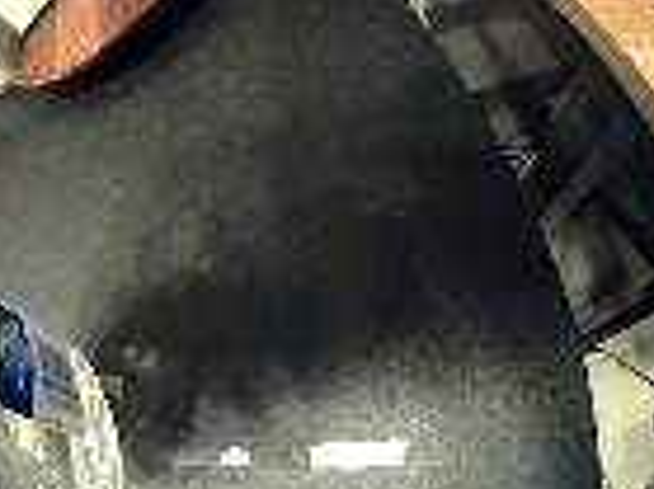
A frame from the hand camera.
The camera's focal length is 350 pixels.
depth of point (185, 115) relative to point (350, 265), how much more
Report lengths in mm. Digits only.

52

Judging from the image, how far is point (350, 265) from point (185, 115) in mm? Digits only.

155

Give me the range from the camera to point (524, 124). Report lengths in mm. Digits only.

930

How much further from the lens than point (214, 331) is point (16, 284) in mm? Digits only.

34

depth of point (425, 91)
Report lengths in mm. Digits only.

194

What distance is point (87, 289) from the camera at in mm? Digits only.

190

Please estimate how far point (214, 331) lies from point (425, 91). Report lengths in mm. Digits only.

174

